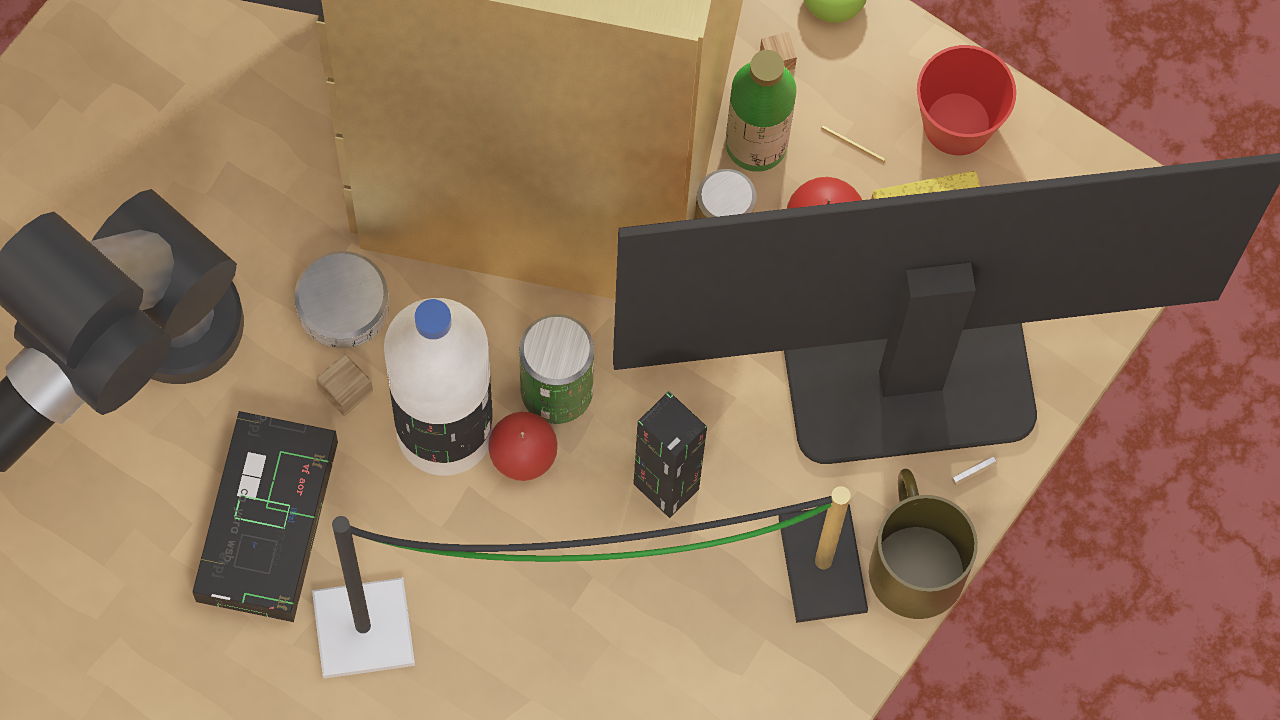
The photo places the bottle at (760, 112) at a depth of 3.15 m.
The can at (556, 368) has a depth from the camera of 3.08 m.
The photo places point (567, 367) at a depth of 3.08 m.
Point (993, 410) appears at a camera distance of 3.20 m.
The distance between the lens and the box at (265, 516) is 3.12 m.
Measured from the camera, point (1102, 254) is 2.98 m away.
